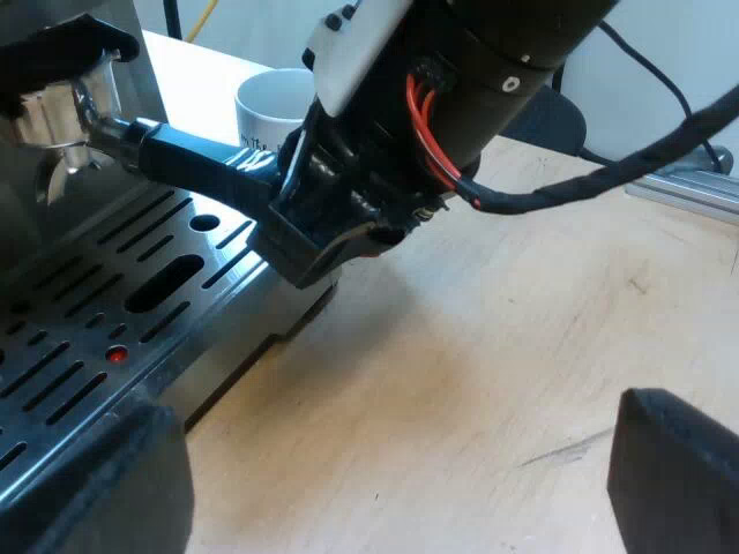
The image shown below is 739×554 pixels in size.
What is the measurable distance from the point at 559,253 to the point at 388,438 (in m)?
0.220

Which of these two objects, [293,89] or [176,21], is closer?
[293,89]

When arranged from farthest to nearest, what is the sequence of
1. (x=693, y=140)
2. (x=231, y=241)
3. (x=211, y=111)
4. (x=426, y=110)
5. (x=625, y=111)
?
(x=625, y=111), (x=211, y=111), (x=231, y=241), (x=426, y=110), (x=693, y=140)

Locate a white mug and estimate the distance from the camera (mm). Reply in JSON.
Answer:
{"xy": [271, 104], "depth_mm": 535}

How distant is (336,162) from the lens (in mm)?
270

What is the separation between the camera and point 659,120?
144.2cm

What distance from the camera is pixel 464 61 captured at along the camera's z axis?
232 millimetres

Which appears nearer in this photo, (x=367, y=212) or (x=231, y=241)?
(x=367, y=212)

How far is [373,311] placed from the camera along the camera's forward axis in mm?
477

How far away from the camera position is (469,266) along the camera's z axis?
1.700 feet

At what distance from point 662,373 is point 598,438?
2.90 inches

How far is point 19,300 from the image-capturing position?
38.7cm

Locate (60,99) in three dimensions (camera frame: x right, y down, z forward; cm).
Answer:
(-14.2, -8.7, 31.5)

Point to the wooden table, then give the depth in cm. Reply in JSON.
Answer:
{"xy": [485, 346], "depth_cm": 45.6}

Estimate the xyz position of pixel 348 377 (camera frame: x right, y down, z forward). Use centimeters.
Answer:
(-1.9, 5.2, 43.1)

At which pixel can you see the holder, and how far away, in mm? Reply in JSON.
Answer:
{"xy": [58, 115], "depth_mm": 318}

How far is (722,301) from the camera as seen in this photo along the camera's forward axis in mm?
500

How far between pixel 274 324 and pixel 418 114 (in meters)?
0.208

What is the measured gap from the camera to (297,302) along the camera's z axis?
1.434 feet

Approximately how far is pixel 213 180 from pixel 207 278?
117 millimetres
